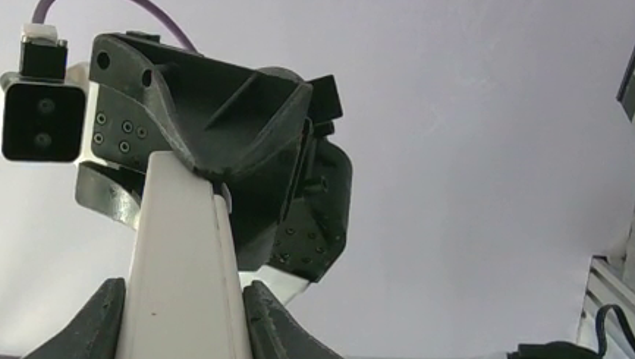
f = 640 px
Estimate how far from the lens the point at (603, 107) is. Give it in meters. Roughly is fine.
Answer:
about 0.82 meters
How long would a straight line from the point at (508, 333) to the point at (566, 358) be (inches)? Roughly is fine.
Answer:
about 13 inches
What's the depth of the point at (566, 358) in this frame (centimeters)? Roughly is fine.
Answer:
about 55 centimeters
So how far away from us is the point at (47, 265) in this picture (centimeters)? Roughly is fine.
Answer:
about 90 centimeters
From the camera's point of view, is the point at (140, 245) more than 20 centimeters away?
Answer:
no
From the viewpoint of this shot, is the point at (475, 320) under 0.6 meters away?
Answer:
no
